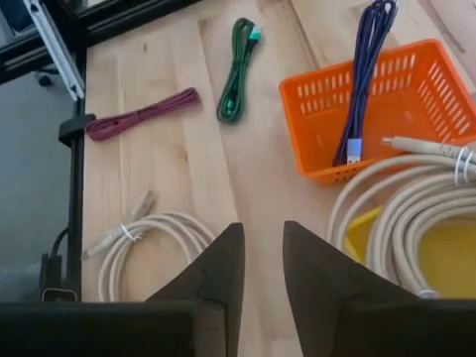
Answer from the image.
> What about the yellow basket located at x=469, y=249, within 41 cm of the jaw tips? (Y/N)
Y
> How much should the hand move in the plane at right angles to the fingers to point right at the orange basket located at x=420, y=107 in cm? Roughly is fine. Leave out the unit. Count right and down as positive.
+18, -1
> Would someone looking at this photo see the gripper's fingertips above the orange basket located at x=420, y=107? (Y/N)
N
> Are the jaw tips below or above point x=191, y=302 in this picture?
above
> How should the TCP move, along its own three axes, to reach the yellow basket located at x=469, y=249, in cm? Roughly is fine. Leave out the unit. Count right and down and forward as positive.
+19, +9, +14
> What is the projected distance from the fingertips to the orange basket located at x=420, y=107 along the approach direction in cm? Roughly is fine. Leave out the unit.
24
